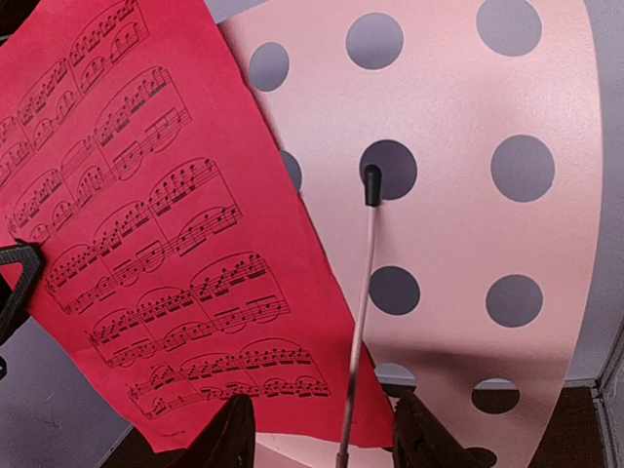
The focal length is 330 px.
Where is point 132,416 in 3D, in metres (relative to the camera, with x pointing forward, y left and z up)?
(0.191, 0.136, -0.136)

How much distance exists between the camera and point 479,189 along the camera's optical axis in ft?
0.294

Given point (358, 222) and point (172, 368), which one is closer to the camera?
point (358, 222)

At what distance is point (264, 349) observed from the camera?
0.486 feet

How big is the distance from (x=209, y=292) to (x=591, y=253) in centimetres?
14.9

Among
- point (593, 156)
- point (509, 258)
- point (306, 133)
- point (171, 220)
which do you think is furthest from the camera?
point (171, 220)

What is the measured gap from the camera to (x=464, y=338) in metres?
0.105

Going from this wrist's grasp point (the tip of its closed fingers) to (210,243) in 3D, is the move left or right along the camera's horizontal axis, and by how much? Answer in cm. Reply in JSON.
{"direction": "left", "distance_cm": 4.7}

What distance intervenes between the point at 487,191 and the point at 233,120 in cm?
9.4

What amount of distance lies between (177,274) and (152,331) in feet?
0.153

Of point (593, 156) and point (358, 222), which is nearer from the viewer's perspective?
point (593, 156)

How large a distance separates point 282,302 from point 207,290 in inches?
1.43

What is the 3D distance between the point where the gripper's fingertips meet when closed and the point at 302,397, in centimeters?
6.6

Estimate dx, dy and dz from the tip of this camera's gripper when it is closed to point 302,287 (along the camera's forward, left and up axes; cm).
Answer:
(4.0, 0.7, 3.2)

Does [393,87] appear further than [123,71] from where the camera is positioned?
No

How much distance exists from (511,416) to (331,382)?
8.1cm

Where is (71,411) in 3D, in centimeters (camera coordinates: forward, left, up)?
(58.1, 61.2, -45.0)

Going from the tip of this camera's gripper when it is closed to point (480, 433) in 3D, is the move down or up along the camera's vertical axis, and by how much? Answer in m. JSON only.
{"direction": "down", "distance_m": 0.032}

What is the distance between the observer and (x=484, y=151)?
8.6 centimetres

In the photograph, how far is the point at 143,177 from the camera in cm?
13.2

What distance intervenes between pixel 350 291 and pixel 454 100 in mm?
76

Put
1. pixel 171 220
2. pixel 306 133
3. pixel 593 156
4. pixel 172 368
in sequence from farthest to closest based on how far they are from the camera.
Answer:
pixel 172 368 > pixel 171 220 > pixel 306 133 > pixel 593 156

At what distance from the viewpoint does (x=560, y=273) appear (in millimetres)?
81

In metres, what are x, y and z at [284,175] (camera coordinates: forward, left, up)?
(0.123, 0.012, 0.021)

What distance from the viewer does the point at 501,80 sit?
77 mm

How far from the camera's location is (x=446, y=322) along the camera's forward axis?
107 mm

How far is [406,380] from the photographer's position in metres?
0.123
